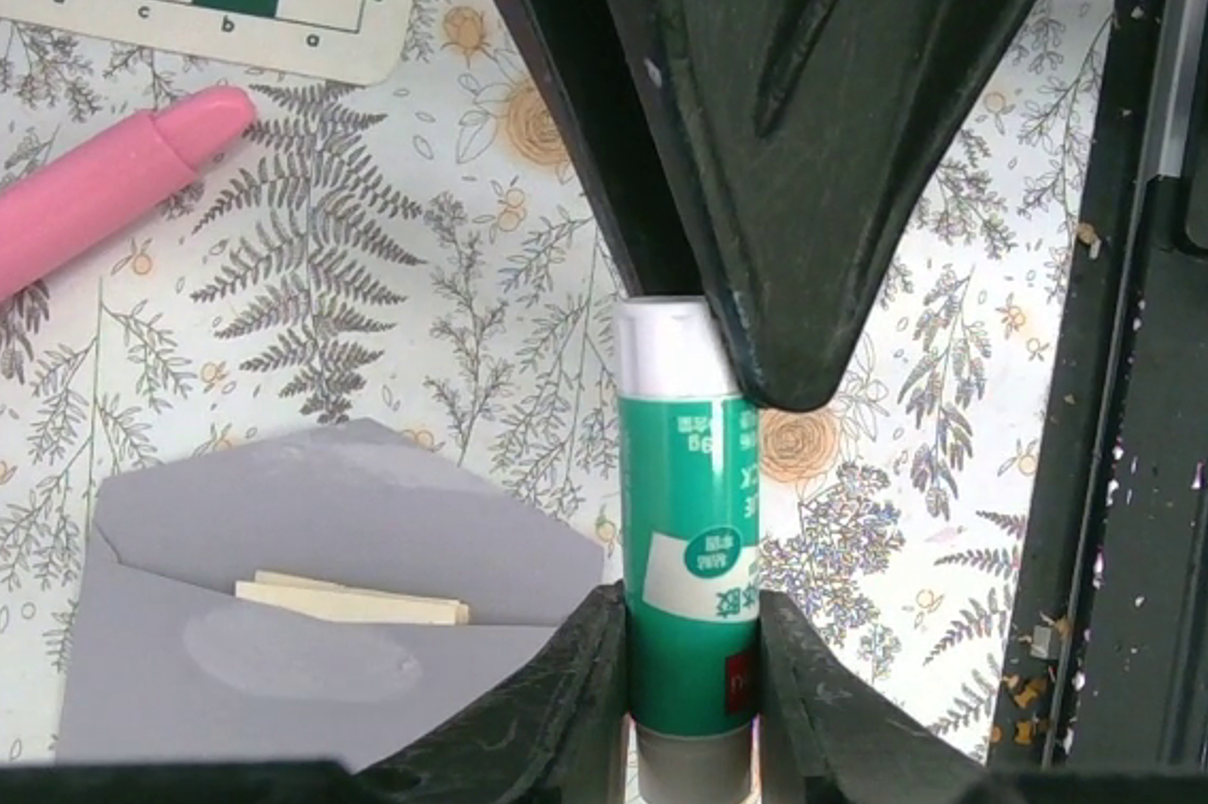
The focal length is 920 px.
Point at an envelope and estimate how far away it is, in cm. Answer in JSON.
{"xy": [211, 677], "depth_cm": 38.7}
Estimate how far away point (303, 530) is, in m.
0.389
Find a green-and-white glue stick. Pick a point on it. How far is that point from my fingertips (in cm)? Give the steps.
Where the fingertips would meet: pixel (694, 610), depth ≈ 14.9 cm
Green-and-white glue stick: pixel (688, 415), depth ≈ 11.6 cm
Forward = object depth - fingertip depth = 11.6 - 14.9 = -3.3 cm
Right of the fingertips ≈ 0.0 cm
Down from the fingertips ≈ -2.9 cm
Straight-line distance = √(forward² + right² + down²) = √((-3.3)² + 0.0² + (-2.9)²) = 4.4 cm
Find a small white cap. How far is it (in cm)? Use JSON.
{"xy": [694, 777], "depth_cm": 13.1}
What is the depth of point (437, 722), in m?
0.388
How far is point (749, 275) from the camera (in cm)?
10.9
